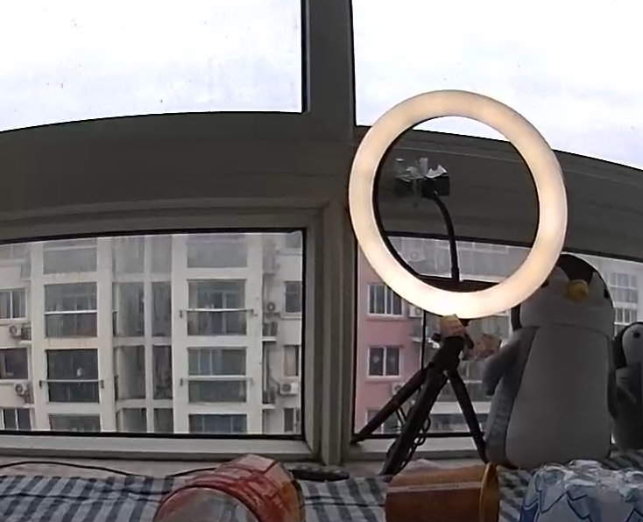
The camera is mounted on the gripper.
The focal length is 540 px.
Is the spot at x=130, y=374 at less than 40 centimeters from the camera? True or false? False
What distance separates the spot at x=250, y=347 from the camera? 70.9 centimeters
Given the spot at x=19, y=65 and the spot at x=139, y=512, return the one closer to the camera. The spot at x=139, y=512
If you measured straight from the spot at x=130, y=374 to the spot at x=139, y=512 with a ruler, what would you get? 29.3 centimeters
